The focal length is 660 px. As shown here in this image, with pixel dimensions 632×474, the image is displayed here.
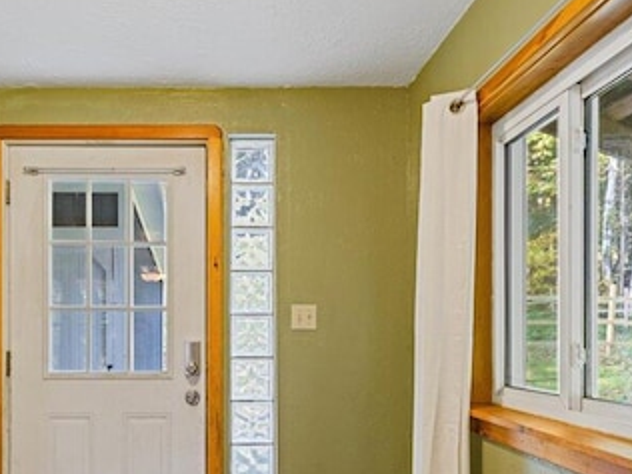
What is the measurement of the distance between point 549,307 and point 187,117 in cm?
169

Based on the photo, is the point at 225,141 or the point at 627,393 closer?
the point at 627,393

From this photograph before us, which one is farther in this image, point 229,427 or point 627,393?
point 229,427

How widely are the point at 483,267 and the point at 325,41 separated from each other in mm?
996

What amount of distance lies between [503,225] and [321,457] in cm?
125

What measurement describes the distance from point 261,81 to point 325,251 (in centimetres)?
77

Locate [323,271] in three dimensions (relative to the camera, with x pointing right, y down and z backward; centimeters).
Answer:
(2, 15, -293)

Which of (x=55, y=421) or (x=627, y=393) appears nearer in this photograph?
(x=627, y=393)

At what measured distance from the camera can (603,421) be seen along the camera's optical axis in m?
1.67

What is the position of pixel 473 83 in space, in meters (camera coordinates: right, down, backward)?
(0.50, -0.49, -2.33)

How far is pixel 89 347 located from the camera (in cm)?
278

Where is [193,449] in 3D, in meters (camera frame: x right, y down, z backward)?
(-0.54, 0.93, -2.79)

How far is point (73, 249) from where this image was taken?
2818 mm

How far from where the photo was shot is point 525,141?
7.41 ft

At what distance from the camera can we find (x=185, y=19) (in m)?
2.30

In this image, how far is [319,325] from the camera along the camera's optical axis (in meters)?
2.90

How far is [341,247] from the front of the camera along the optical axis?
2959 millimetres

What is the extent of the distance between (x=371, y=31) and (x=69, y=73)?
48.0 inches

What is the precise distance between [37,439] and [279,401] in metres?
1.07

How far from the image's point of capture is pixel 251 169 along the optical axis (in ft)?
9.83

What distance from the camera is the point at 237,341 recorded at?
9.52 ft
